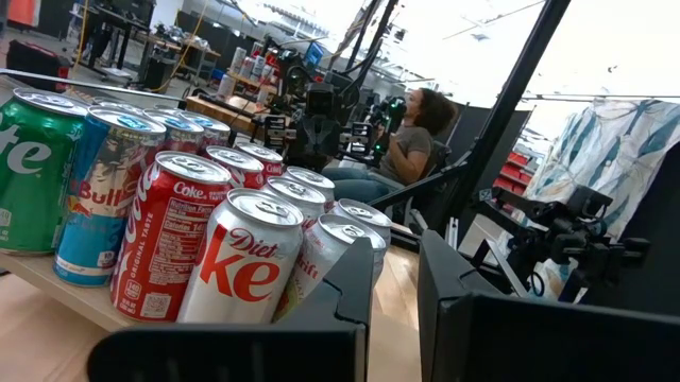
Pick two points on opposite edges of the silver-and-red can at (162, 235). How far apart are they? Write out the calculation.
Actual size ≈ 12.8 cm
Edges: (129, 317), (196, 156)
Apparent size = sqrt((196 - 129)^2 + (317 - 156)^2) = 174 px
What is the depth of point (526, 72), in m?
0.73
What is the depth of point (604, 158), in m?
2.11
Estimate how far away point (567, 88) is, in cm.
417.3
